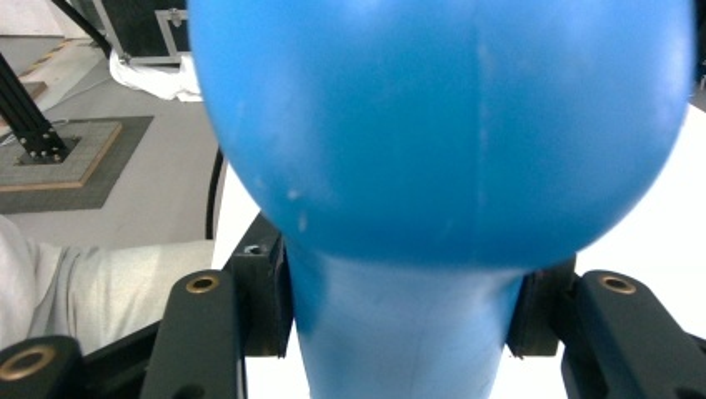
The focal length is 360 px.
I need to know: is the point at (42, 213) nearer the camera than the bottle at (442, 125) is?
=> no
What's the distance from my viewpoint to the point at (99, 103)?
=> around 1.678 m
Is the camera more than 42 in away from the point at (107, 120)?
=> yes
